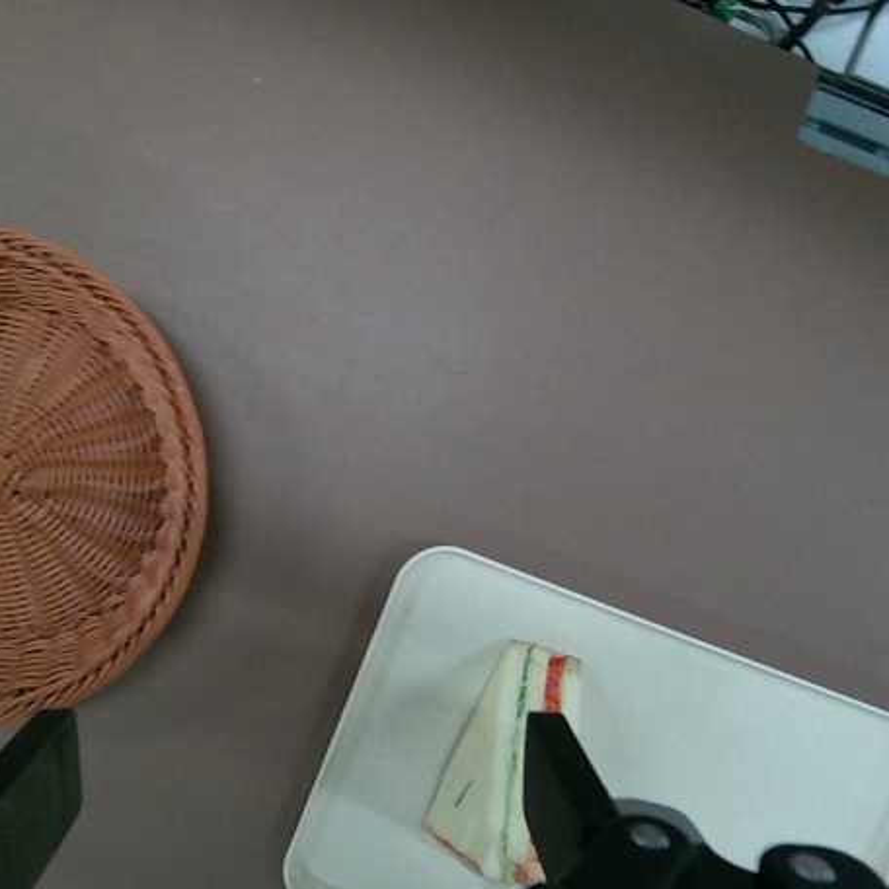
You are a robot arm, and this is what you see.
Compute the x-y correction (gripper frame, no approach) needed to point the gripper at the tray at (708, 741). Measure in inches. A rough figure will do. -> right by 10 / down by 7
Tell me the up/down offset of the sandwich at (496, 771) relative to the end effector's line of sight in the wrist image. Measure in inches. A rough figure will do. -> down by 6
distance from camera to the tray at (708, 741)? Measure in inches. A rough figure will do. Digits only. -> 20
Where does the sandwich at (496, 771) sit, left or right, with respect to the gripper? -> right
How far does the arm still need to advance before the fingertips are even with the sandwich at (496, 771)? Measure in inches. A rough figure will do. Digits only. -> 9
